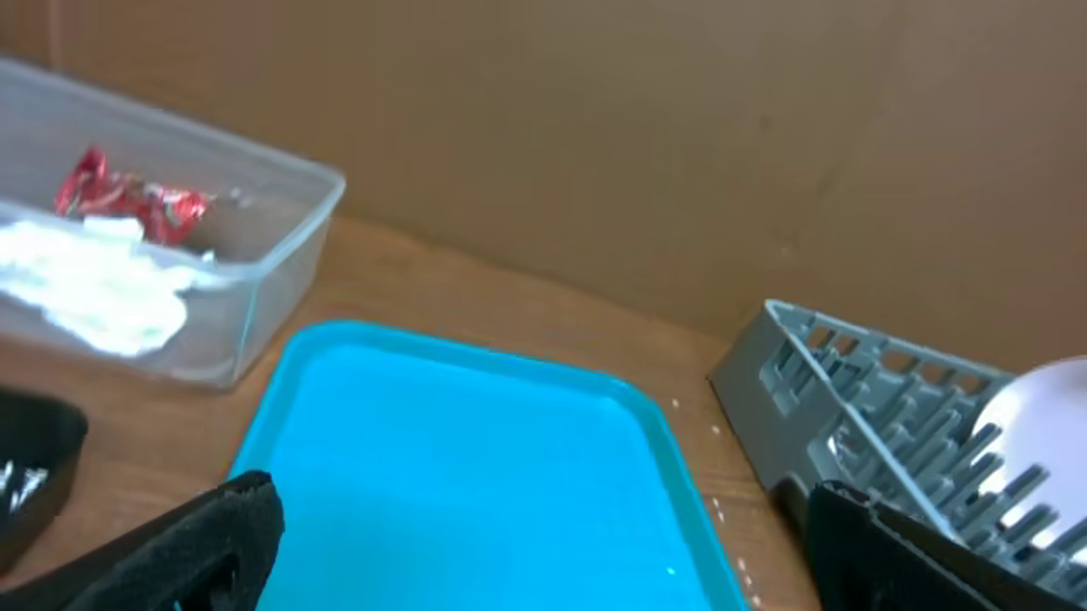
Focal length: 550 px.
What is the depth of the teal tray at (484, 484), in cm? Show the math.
True size ≈ 30.2 cm
Edges: (233, 466), (683, 466)
Size in the image = 683 − 233 = 450 px
Depth = focal length × true size / size in the image = 550 × 30.2 / 450 = 36.9 cm
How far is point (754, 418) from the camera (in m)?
0.504
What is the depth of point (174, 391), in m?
0.334
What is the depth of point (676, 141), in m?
0.582
